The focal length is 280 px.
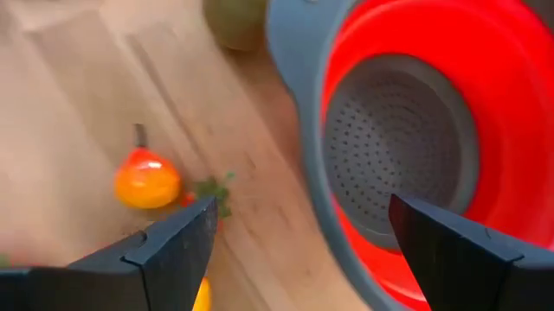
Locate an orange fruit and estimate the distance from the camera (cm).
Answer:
(148, 180), 13.9 cm

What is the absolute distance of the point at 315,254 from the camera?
0.185m

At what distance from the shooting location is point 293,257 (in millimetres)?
180

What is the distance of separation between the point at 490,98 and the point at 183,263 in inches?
8.47

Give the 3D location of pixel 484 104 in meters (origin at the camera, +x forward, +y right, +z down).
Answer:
(0.193, 0.141, -0.036)

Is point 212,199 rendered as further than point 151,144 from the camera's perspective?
No

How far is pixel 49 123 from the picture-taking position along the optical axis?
0.151m

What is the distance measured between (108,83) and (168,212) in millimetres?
83

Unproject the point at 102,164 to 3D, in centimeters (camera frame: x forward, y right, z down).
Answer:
(15.6, -10.1, 0.5)

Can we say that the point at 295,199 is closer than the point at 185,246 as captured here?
No

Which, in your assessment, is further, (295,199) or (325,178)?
(295,199)

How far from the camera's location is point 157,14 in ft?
0.559

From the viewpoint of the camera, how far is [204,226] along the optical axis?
0.293 feet

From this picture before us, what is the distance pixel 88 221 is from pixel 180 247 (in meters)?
0.112

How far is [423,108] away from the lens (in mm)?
202

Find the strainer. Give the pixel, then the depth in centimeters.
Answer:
(406, 130), 20.0 centimeters

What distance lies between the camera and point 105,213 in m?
0.154

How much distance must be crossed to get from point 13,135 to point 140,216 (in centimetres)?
7.7

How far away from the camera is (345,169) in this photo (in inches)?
7.49
